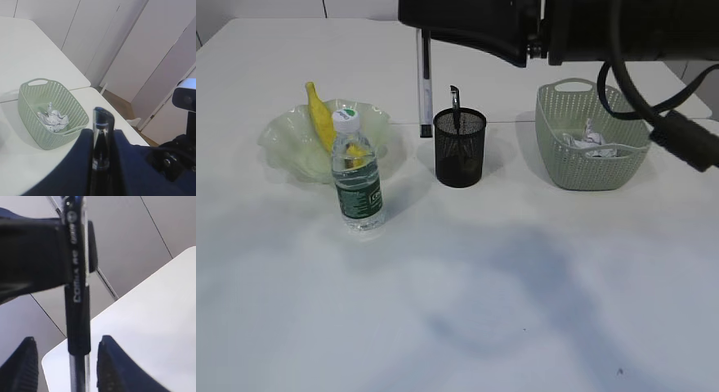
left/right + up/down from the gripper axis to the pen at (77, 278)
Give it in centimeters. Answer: Right: 0.4 centimeters / up: 3.9 centimeters
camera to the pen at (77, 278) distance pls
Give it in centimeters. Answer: About 9.1 centimeters
